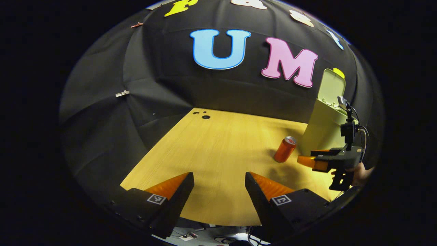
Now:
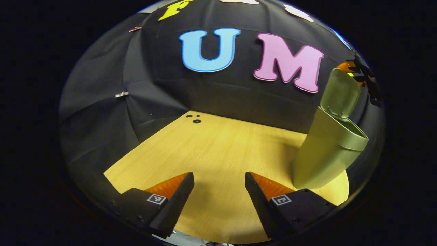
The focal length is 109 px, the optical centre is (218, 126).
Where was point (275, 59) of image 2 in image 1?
[279, 60]
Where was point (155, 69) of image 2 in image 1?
[158, 66]
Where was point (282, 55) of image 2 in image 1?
[285, 57]
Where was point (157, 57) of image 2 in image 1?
[162, 54]
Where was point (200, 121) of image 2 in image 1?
[208, 116]
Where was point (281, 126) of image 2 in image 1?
[282, 117]
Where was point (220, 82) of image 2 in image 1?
[230, 79]
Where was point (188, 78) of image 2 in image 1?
[196, 75]
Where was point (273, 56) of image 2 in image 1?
[278, 58]
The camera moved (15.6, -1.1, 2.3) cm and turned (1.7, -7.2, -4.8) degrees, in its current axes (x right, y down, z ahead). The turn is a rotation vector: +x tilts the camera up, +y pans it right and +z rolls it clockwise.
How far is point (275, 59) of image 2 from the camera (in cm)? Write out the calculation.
In image 1: (279, 60)
Lens distortion: too large to triangulate
Estimated depth ~ 38.3 cm
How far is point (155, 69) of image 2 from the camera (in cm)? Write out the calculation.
In image 1: (158, 66)
Lens distortion: too large to triangulate
Estimated depth ~ 57.1 cm
